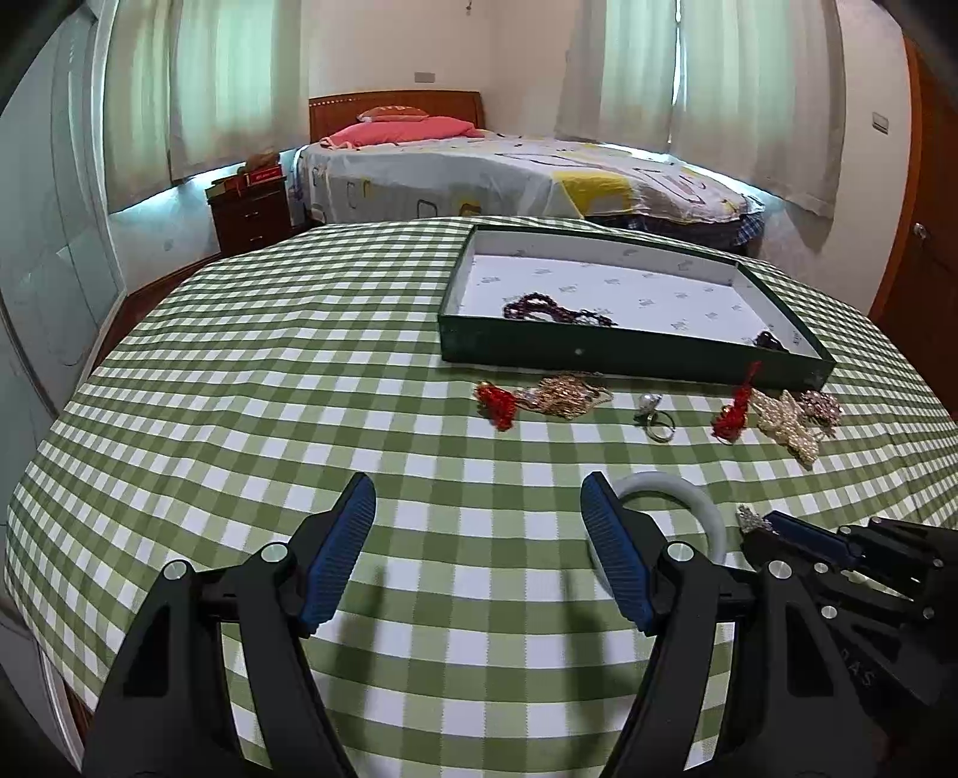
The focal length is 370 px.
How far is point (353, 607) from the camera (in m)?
0.122
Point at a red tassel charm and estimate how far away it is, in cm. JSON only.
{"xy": [497, 401], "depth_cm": 20.0}
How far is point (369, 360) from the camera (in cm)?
24.6
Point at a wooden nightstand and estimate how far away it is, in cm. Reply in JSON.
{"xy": [251, 219], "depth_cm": 160.0}
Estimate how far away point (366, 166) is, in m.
1.075
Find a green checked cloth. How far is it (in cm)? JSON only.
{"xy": [473, 647], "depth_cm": 11.2}
